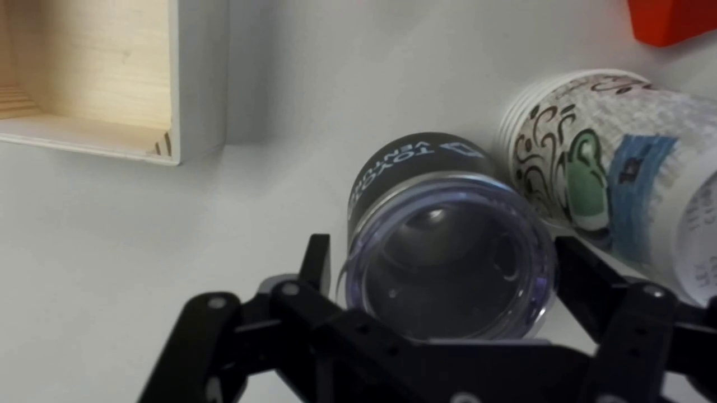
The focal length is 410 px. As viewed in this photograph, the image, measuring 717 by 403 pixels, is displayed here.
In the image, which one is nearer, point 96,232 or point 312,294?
point 312,294

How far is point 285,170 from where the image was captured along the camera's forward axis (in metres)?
0.264

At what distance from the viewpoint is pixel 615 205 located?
5.69 inches

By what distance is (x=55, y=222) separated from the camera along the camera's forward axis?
0.929ft

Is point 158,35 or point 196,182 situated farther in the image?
point 196,182

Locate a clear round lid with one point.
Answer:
(448, 268)

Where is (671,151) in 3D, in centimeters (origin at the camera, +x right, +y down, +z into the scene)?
(9.7, -1.6, 12.9)

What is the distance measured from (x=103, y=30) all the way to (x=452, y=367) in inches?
10.58

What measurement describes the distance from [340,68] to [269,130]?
58mm

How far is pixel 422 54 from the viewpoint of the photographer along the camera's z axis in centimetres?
23.8

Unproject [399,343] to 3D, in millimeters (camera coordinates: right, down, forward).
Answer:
(8, 30, 87)

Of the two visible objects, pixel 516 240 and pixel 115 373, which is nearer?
pixel 516 240

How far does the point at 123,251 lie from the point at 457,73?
253 millimetres

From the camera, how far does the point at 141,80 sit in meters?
0.249

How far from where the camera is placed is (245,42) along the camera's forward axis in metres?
0.241

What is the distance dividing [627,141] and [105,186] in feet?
0.963

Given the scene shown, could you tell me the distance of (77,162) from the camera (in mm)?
268

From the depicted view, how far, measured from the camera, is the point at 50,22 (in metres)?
0.241
